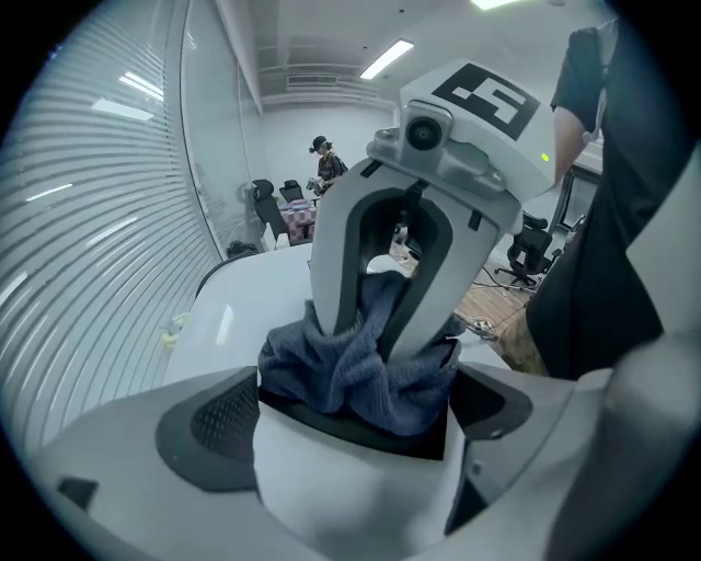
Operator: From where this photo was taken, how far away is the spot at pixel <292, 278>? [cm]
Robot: Its depth is about 21 cm.
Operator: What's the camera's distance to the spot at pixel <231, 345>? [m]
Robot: It's about 0.13 m away.
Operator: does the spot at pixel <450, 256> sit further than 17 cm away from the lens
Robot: No.
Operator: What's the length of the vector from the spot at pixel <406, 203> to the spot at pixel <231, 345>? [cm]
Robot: Around 19 cm, point to point.
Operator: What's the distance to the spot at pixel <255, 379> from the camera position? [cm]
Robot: 7 cm.
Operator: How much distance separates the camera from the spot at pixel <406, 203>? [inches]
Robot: Estimated at 4 in.
